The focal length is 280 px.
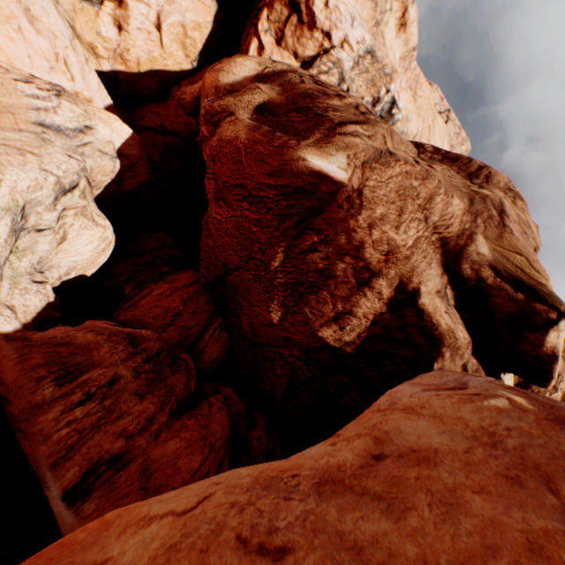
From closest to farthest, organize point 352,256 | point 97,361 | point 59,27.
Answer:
point 97,361
point 352,256
point 59,27

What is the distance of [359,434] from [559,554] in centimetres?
263

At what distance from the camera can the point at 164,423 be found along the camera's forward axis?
7.41 metres

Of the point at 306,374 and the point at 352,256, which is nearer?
the point at 352,256

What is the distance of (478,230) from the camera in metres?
11.0

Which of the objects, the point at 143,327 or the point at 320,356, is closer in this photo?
the point at 320,356

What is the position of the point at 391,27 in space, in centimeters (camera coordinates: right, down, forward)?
(1268, -2961, 3284)

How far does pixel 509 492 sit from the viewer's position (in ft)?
13.2

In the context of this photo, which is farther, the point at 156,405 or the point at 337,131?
the point at 337,131

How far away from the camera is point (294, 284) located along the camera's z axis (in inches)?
422

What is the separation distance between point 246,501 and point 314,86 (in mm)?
16198

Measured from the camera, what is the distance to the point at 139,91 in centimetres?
2361

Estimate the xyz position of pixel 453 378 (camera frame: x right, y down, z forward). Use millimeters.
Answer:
(4254, 2385, 7035)

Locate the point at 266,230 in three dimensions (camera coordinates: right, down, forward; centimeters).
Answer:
(-61, -194, 1063)

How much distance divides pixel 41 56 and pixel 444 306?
1921 cm

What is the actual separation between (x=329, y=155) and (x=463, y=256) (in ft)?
19.8

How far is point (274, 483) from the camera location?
3.92m

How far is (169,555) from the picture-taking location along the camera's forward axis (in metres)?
2.87

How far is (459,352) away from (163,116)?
28.1 m

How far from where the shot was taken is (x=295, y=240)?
10180 mm

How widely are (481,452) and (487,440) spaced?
0.41m

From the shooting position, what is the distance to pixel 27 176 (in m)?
7.95

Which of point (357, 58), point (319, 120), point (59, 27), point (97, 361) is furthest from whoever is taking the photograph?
point (357, 58)
